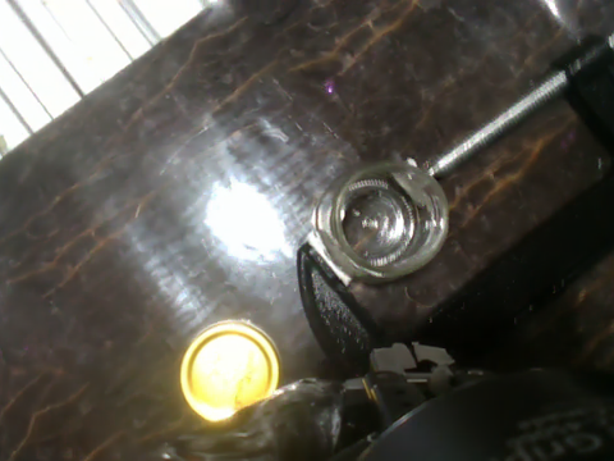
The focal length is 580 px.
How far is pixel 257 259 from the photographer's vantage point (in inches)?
16.78

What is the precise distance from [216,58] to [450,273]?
9.34 inches

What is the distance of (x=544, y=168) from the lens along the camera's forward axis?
0.433 meters

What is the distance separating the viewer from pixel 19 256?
1.390 ft

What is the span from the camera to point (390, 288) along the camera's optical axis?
42.6cm

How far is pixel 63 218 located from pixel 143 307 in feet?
0.291

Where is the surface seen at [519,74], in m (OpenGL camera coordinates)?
(0.161, 0.117, -0.439)

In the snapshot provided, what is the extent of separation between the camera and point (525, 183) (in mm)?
432

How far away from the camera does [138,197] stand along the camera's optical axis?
1.405 ft

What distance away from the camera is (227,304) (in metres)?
0.424

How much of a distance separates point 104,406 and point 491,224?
1.023 feet

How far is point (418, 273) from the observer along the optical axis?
16.80 inches

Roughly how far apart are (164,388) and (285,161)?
187 mm

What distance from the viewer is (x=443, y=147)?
43.4 centimetres

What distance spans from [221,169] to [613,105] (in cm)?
28.9

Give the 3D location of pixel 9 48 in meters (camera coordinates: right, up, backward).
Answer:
(-0.223, 0.137, -0.437)

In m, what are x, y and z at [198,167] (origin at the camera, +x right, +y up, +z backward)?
(-0.080, 0.047, -0.431)

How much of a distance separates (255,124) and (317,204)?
0.076 m
